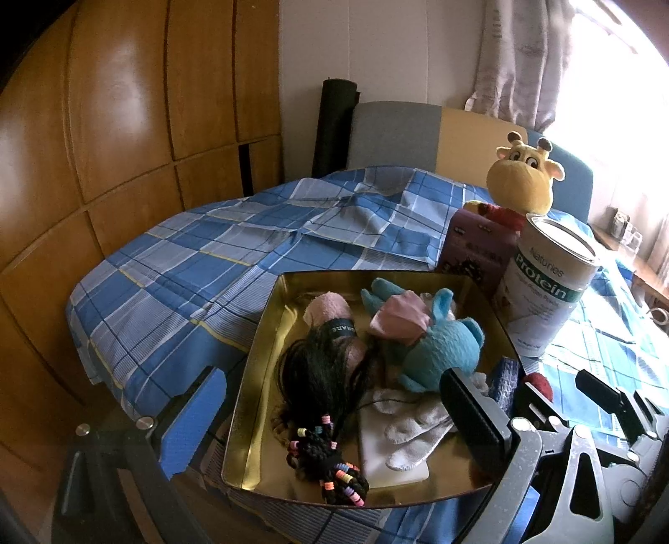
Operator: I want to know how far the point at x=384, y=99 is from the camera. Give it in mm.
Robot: about 990 millimeters
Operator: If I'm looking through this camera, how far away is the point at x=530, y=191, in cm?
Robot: about 25.2 centimeters
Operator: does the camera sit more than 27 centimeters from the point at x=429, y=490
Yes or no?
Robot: no
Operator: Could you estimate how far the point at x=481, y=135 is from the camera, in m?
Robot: about 0.752 meters
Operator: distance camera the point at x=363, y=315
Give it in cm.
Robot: about 33.9 centimeters
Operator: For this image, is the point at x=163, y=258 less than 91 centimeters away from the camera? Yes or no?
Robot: yes
